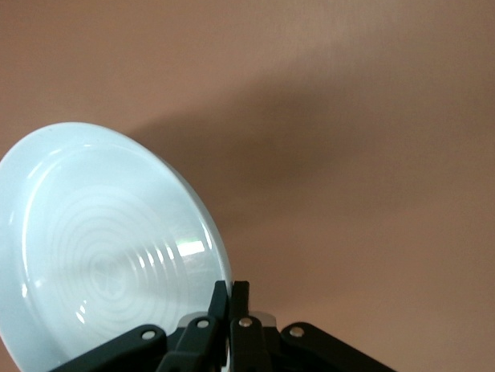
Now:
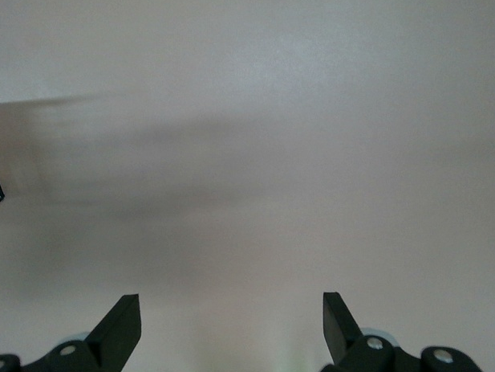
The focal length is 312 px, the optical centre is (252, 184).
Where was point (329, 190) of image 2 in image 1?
[386, 202]
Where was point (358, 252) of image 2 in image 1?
[453, 282]
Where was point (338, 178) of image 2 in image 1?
[397, 182]
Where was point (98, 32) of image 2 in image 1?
[19, 65]
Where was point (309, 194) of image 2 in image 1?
[356, 213]
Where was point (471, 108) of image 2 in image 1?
out of view
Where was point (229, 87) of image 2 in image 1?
[200, 89]
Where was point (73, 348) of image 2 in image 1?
on the gripper
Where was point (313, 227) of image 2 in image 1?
[373, 258]
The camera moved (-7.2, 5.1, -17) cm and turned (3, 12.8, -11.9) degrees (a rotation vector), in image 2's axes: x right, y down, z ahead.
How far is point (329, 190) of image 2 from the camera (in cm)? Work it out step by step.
Same point in image 1: (386, 202)
Lens distortion: small
Without the rotation = (386, 202) rotated by (-3, -12.8, 11.9) degrees = (303, 235)
Disparity in y = 235 - 190 = 45 px
Pixels from centre = 235 - 184 = 51 px
Depth = (focal length * move down - pixels from centre * move ahead) / disparity = (312 * 5.1 - 51 * (-17)) / 45 = (1591.2 - (-867)) / 45 = 2458.2 / 45 = 54.6 cm
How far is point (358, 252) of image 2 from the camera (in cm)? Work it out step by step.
Same point in image 1: (453, 282)
Lens distortion: small
Without the rotation = (453, 282) rotated by (-3, -12.8, 11.9) degrees = (346, 319)
Disparity in y = 319 - 252 = 67 px
Pixels from centre = 319 - 184 = 135 px
Depth = (focal length * move down - pixels from centre * move ahead) / disparity = (312 * 5.1 - 135 * (-17)) / 67 = (1591.2 - (-2295)) / 67 = 3886.2 / 67 = 58.0 cm
